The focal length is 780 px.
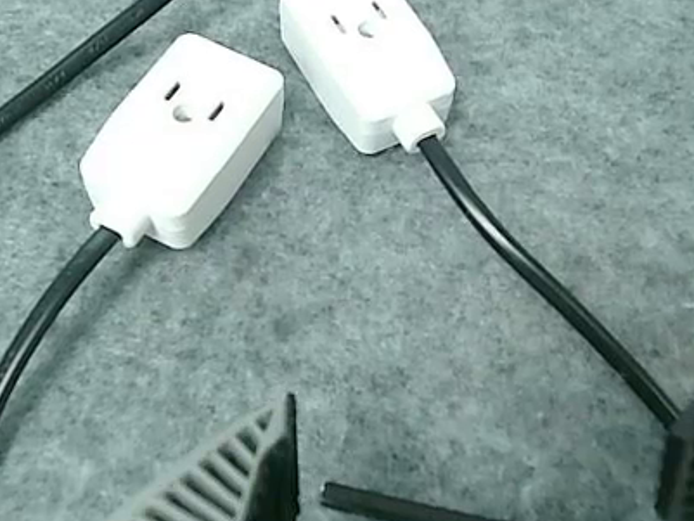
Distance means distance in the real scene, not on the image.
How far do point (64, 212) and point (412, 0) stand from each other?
0.12m

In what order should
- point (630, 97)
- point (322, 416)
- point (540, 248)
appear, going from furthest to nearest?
1. point (630, 97)
2. point (540, 248)
3. point (322, 416)

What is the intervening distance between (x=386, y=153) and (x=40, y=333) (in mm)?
94

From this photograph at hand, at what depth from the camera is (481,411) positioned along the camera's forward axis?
0.17 meters

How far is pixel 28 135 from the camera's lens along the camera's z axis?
0.20 metres

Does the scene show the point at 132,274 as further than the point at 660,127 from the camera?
No

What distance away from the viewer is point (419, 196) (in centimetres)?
19.9

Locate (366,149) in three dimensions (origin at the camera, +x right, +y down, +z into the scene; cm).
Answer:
(0.5, -2.8, 19.9)

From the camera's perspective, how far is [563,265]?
192mm

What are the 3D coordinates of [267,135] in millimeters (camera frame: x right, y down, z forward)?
(-19, -31, 194)

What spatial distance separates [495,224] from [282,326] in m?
0.06

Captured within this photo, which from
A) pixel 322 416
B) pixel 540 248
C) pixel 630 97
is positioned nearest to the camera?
pixel 322 416

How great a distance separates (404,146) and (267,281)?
48 mm

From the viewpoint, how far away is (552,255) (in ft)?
0.63

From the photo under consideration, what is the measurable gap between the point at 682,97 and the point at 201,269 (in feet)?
0.47

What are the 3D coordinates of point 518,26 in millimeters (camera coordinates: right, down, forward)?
(50, -68, 229)

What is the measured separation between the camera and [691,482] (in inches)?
4.21

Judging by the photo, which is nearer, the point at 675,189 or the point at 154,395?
the point at 154,395

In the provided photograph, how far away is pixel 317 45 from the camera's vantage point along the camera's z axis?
0.642 ft

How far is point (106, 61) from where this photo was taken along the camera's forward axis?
0.21 metres

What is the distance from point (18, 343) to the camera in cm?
16.2

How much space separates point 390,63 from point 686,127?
8.7 cm

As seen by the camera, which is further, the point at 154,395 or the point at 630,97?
the point at 630,97
